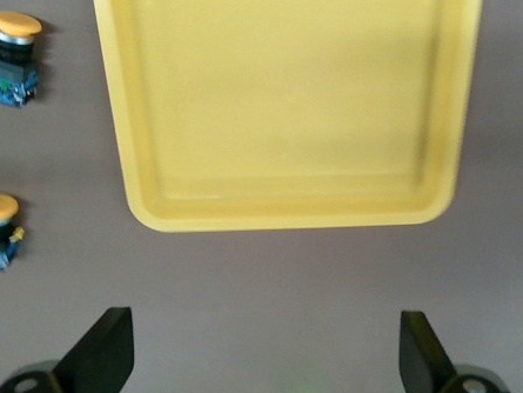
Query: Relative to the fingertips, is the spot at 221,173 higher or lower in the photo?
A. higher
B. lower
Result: A
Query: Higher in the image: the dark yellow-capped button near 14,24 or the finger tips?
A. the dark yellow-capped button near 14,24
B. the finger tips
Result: A
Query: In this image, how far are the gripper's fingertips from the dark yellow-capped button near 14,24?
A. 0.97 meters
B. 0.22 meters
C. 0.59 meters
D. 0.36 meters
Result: D
